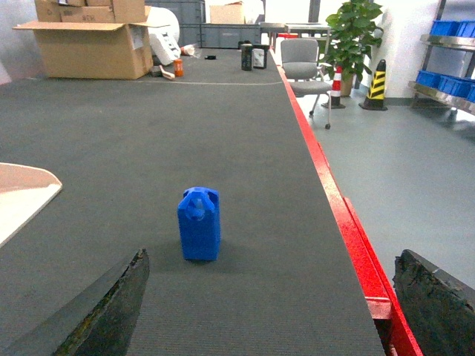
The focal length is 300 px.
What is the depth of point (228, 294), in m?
0.352
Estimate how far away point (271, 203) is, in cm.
52.6
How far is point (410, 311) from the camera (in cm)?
9.3
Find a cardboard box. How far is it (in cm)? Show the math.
Position in the image: (87, 14)
Edges: (61, 14), (113, 14)
Size in pixels = 113 − 61 = 52 px
Actual size ≈ 24.7 cm
Distance from the camera = focal length × actual size / size in pixels = 300 × 24.7 / 52 = 142.5 cm
